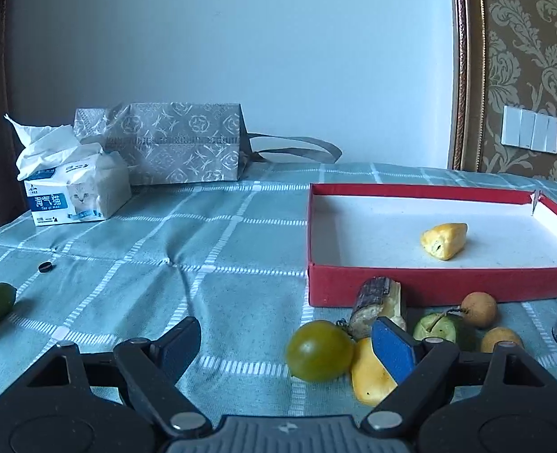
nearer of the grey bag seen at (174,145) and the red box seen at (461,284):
the red box
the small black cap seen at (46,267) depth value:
27.7 cm
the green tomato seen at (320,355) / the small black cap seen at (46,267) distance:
28.2 cm
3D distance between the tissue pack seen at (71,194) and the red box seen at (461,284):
42.9 cm
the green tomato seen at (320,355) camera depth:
15.9 cm
